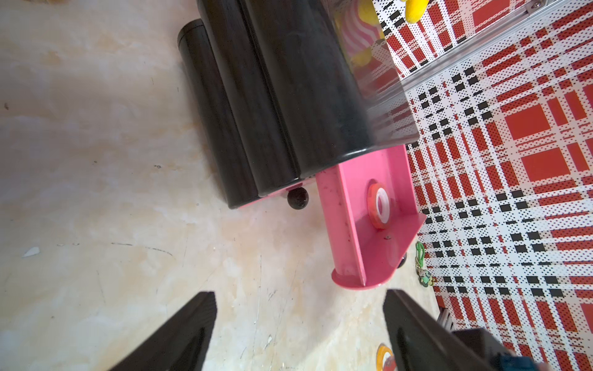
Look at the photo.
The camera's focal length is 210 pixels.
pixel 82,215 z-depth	16.3 cm
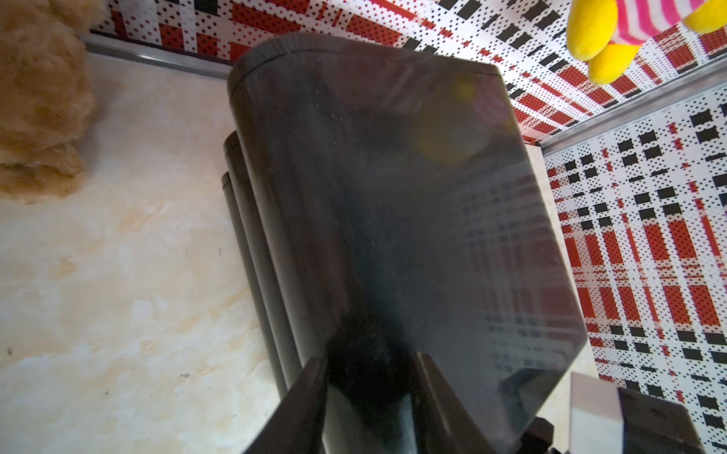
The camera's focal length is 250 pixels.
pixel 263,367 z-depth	23.0 cm
